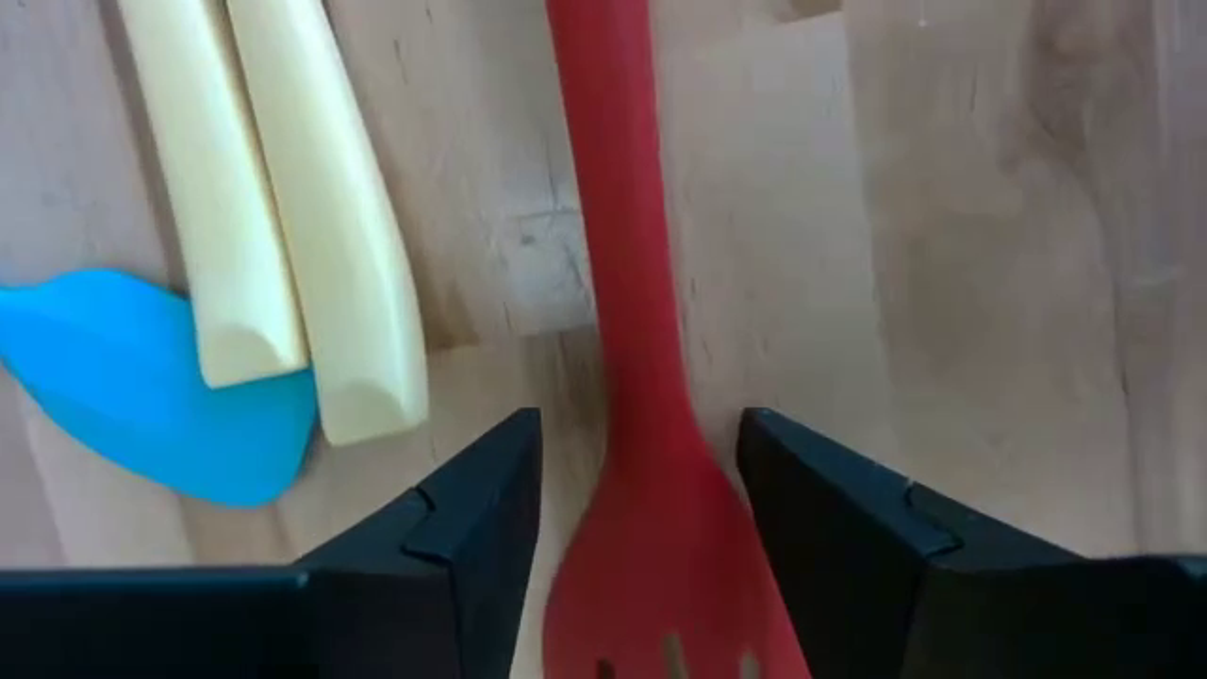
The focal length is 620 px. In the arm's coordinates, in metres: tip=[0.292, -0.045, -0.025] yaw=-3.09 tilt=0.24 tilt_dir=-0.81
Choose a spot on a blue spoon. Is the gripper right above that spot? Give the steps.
Blue spoon: pixel (99, 342)
Spot straight below the gripper: (661, 439)
Error right in the picture: about -0.089 m
Error up in the picture: about 0.019 m
Picture right, in the arm's axes = (cos(yaw), sin(yaw)) = (cos(-3.09), sin(-3.09)) = (-0.999, -0.052)
Picture up, in the arm's axes = (-sin(yaw), cos(yaw)) = (0.052, -0.999)
Move = error right * picture right + error up * picture up = -0.089 * (-0.999, -0.052) + 0.019 * (0.052, -0.999) = (0.090, -0.014) m
Goal = tip + move = (0.292, -0.045) + (0.090, -0.014) = (0.382, -0.059) m
Distance to move = sqrt(0.090^2 + (-0.014)^2) = 0.091 m
Lined up (within 0.02 m)? 0.091 >= 0.02, so no
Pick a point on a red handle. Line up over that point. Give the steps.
Red handle: pixel (651, 361)
Spot straight below the gripper: (661, 439)
Error right in the picture: about -0.001 m
Error up in the picture: about 0.018 m
Picture right, in the arm's axes = (cos(yaw), sin(yaw)) = (cos(-3.09), sin(-3.09)) = (-0.999, -0.052)
Picture up, in the arm's axes = (-sin(yaw), cos(yaw)) = (0.052, -0.999)
Move = error right * picture right + error up * picture up = -0.001 * (-0.999, -0.052) + 0.018 * (0.052, -0.999) = (0.002, -0.018) m
Goal = tip + move = (0.292, -0.045) + (0.002, -0.018) = (0.294, -0.063) m
Distance to move = sqrt(0.002^2 + (-0.018)^2) = 0.018 m
Lined up before the move (within 0.02 m)? 0.018 < 0.02, so yes
